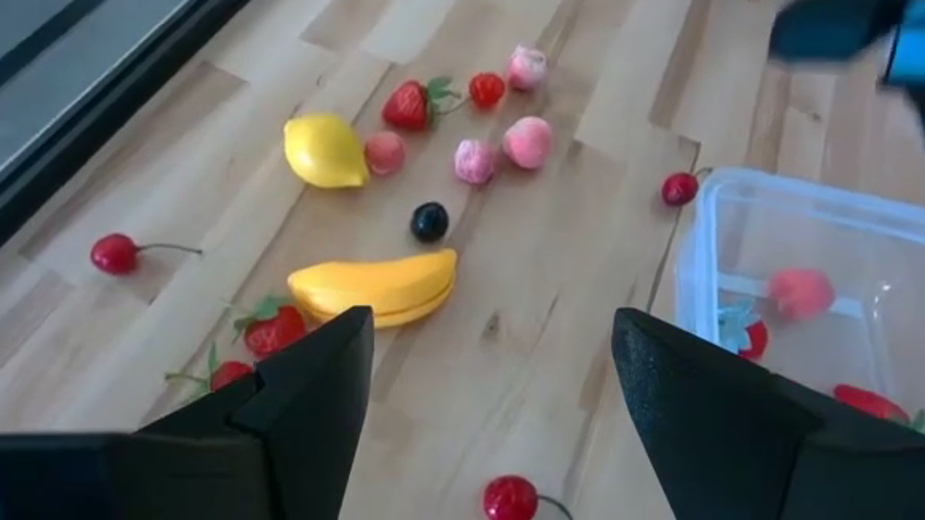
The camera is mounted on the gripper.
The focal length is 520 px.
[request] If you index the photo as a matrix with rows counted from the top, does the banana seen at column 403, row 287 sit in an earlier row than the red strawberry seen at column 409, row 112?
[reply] No.
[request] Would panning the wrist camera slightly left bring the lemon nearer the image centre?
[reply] Yes.
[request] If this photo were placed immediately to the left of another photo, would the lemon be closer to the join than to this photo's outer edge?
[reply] No.
